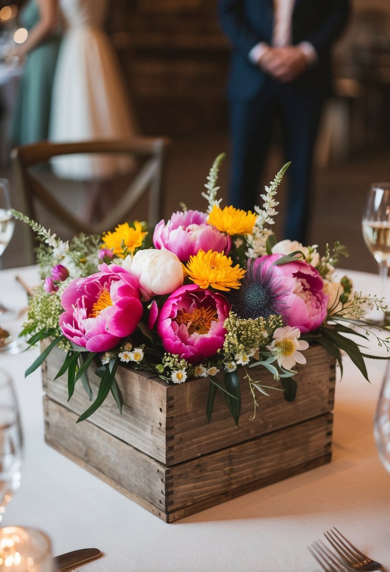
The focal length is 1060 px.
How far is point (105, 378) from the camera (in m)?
1.175
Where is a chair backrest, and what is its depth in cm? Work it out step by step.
Position in the image: (124, 203)
Edge pixels: (14, 185), (163, 177)
Size in the image = sqrt((163 - 14)^2 + (185 - 177)^2) = 149 px
True size ≈ 35.8 cm
Distance = focal length * true size / size in the image = 1060 * 35.8 / 149 = 254.7 cm
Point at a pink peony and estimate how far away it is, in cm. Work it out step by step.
Position in the image: (100, 308)
Edge pixels: (72, 340), (130, 274)
Size in the image = sqrt((130 - 72)^2 + (340 - 274)^2) = 88 px
True size ≈ 9.7 cm
Distance = focal length * true size / size in the image = 1060 * 9.7 / 88 = 116.8 cm
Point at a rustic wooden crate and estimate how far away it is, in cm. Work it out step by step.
Position in the image: (185, 437)
Edge pixels: (45, 437), (331, 432)
Size in the image = sqrt((331 - 45)^2 + (437 - 432)^2) = 286 px
True size ≈ 33.0 cm
Distance = focal length * true size / size in the image = 1060 * 33.0 / 286 = 122.3 cm
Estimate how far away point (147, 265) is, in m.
1.167
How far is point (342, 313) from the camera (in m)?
1.284
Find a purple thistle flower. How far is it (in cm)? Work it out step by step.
Position in the image: (258, 293)
Edge pixels: (246, 319), (271, 266)
Size in the image = sqrt((271 - 246)^2 + (319 - 266)^2) = 59 px
True size ≈ 6.6 cm
Distance = focal length * true size / size in the image = 1060 * 6.6 / 59 = 118.6 cm
